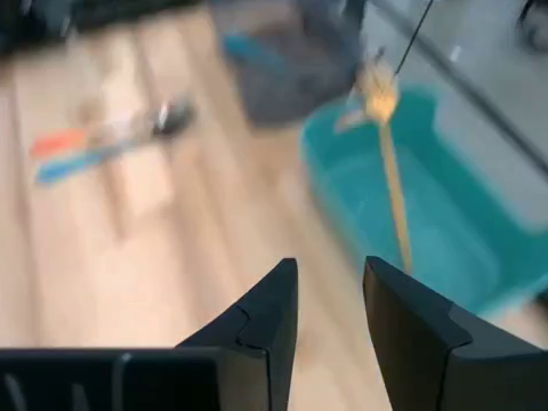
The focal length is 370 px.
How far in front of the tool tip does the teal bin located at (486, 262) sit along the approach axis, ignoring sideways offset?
That'd be 19.7 centimetres.

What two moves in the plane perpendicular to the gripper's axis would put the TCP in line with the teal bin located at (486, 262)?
It's 15.8 centimetres to the right and 10.6 centimetres down in the gripper's frame.

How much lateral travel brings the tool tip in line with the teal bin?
Should be 15.8 centimetres to the right.

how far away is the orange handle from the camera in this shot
It's about 40.1 centimetres away.

